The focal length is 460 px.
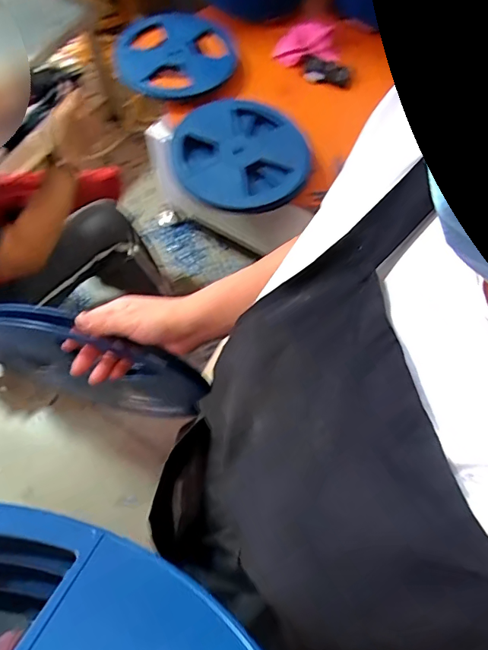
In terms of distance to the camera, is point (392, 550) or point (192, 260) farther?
point (192, 260)

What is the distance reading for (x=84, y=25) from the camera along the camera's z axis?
4.423ft

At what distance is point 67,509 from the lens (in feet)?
3.882

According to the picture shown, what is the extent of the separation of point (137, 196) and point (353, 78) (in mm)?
748

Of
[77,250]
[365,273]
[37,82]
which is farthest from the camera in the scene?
[77,250]

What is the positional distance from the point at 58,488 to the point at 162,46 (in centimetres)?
116.8

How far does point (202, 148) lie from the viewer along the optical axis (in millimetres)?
1010

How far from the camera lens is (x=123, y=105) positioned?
5.313 feet

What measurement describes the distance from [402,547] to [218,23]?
52.39 inches

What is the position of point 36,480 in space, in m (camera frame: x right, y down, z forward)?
(-0.554, 0.414, 1.220)

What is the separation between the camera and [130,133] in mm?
1605

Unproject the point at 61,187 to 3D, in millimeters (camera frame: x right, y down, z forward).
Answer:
(-322, -242, 808)

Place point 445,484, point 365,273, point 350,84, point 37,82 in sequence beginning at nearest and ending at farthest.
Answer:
1. point 445,484
2. point 365,273
3. point 37,82
4. point 350,84

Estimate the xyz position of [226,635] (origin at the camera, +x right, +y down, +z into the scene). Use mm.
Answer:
(-10, 178, 262)

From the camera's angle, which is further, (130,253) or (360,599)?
(130,253)

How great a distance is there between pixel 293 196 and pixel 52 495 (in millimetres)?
975

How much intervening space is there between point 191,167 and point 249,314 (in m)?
0.708

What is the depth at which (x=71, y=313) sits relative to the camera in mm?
1382

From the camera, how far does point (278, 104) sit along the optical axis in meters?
1.149

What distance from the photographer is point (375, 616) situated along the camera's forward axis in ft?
0.755

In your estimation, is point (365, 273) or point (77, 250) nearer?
point (365, 273)

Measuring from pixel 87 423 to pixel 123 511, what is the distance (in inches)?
10.98

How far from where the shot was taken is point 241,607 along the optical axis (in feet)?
1.293
